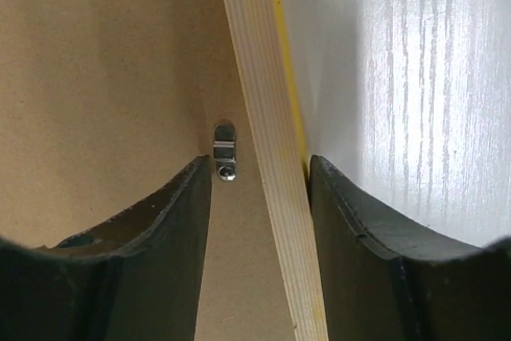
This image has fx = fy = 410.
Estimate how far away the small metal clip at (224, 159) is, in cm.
15.7
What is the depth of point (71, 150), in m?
0.164
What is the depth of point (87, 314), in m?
0.051
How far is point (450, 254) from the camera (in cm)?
6.6
